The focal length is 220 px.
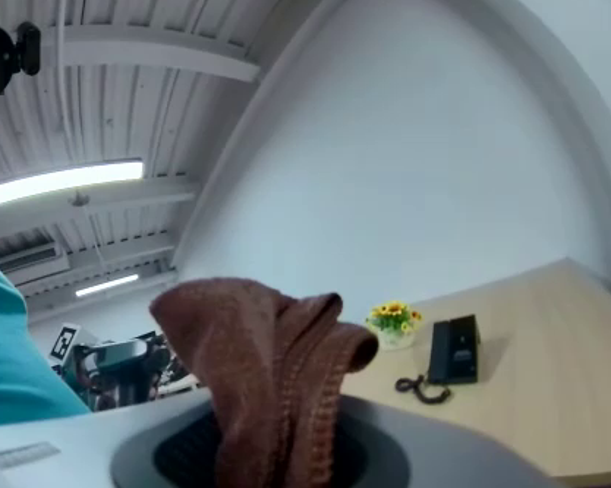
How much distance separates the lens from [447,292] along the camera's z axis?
3.553ft

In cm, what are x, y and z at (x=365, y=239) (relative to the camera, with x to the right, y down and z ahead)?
(36.5, -3.0, 136.2)

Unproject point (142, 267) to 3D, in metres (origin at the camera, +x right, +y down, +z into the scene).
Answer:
(-3.373, 0.401, 3.825)

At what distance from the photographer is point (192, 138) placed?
6.569 ft

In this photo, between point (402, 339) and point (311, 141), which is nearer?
point (402, 339)

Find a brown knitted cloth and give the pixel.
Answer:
[270, 353]

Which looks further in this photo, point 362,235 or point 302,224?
point 302,224

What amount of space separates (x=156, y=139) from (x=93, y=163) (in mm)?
821

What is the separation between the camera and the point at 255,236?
80.47 inches

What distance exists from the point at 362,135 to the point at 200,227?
2.336 meters

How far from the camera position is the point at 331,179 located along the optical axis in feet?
4.680

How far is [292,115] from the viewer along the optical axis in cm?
149.9

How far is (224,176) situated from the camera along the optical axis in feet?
7.075

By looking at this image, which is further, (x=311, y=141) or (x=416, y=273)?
(x=311, y=141)

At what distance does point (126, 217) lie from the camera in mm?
2477

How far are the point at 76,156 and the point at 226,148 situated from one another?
1.385 meters

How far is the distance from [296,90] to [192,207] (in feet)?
6.151

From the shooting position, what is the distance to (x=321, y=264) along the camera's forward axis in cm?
161.2
